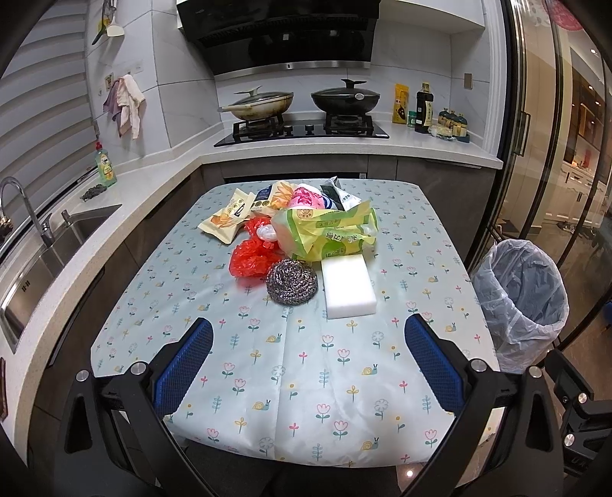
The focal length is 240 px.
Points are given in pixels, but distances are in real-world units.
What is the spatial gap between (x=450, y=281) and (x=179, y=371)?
1.352 feet

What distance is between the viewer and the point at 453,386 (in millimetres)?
62

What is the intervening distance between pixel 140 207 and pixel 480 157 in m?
1.255

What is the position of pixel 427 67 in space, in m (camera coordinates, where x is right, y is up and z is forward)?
(0.716, 1.073, 0.953)

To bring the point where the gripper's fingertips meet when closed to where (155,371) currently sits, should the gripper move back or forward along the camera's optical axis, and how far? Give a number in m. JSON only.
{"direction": "back", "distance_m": 0.066}

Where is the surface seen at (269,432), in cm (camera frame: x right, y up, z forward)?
(-4.3, -21.1, 20.6)

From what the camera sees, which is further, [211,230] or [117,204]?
[117,204]

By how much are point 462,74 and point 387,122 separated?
58.8cm

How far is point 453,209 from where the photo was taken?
0.936m

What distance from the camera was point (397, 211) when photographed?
535 millimetres

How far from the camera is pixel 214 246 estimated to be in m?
0.490

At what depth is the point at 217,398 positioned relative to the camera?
0.238 metres

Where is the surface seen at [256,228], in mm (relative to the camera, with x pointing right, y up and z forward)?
(-96, 37, 438)

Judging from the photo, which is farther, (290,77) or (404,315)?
(290,77)

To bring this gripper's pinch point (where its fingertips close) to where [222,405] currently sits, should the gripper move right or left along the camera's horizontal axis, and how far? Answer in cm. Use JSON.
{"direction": "left", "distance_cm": 10.5}

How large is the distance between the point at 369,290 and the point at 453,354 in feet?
0.832

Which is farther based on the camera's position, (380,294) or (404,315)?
(380,294)

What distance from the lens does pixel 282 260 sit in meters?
0.403

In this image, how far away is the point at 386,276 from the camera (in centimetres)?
38.1

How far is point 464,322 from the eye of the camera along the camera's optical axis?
0.952 feet

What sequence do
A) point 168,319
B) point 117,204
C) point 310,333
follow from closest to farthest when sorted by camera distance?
point 310,333
point 168,319
point 117,204

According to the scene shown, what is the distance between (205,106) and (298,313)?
127.8 cm

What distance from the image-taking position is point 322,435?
20.1 cm

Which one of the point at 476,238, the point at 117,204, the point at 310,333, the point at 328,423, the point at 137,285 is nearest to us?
the point at 328,423

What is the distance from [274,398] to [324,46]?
4.633 ft

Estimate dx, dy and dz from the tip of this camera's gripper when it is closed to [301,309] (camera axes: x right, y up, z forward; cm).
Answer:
(-0.8, -5.7, 21.5)

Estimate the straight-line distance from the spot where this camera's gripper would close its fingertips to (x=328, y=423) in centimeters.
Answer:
18.5
